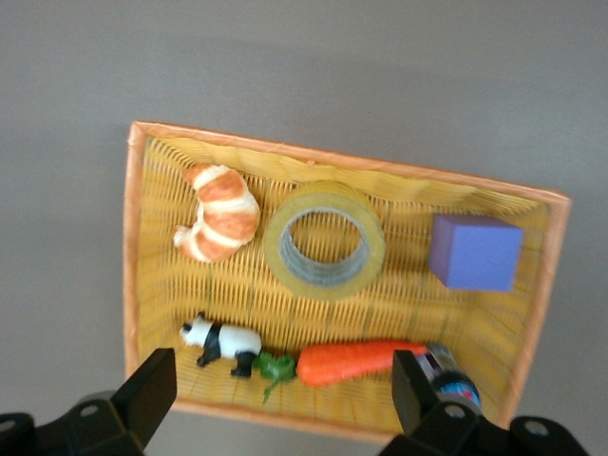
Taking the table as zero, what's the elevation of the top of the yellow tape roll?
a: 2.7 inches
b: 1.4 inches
a
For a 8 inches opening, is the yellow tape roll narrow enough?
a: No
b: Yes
b
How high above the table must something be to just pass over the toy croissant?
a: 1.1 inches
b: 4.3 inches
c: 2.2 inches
c
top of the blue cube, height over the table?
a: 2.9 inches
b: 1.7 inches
a
